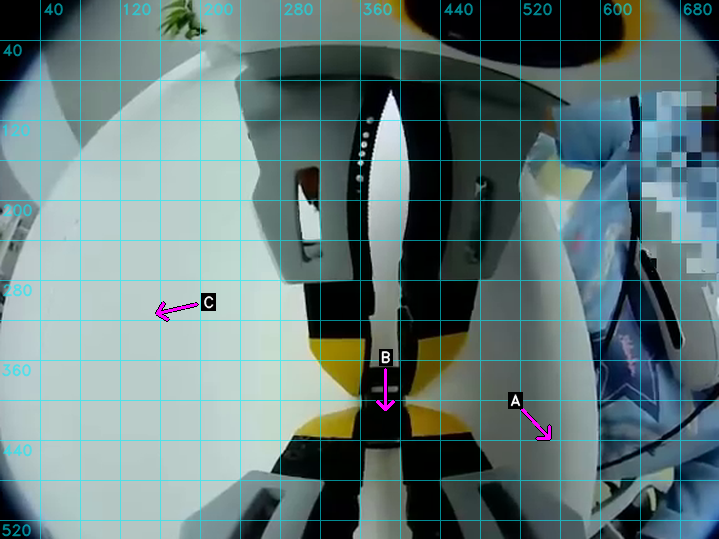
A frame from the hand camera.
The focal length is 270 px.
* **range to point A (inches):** 4.2
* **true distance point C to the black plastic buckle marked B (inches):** 6.7
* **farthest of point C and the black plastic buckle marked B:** point C
